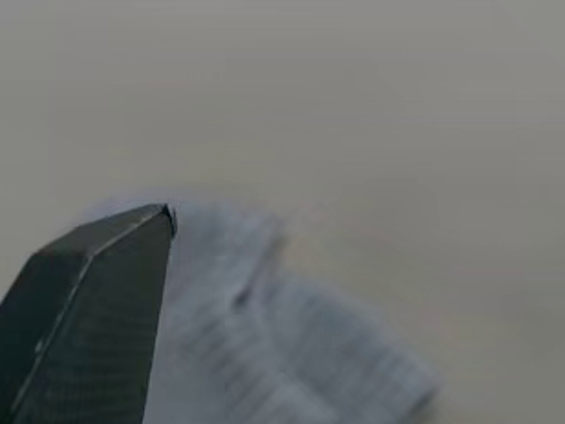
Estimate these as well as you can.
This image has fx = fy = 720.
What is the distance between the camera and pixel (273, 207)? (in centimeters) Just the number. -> 19.4
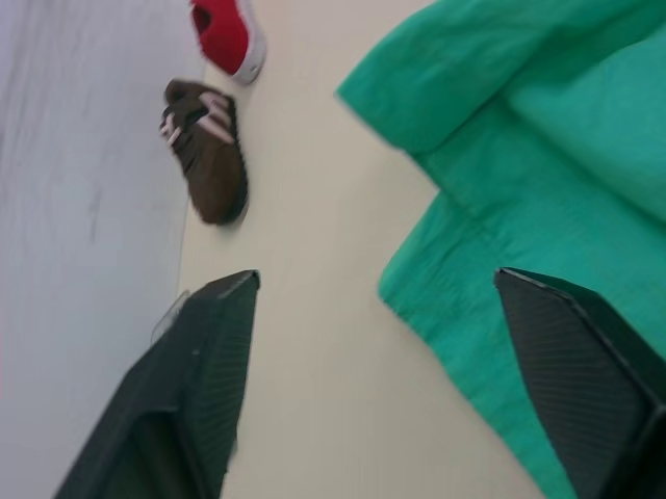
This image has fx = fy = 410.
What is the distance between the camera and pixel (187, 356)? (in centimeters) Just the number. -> 6.4
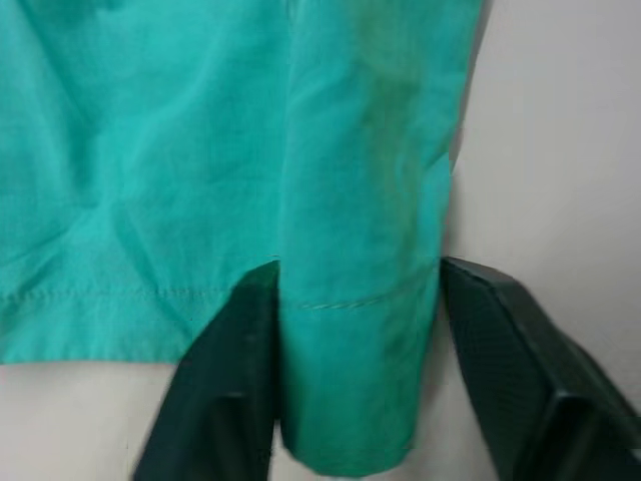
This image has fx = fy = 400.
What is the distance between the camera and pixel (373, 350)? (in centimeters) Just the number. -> 7.0
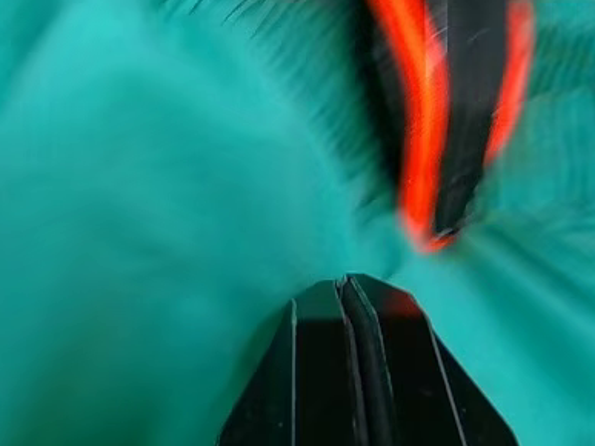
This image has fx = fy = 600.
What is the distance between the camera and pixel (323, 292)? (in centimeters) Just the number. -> 8.3
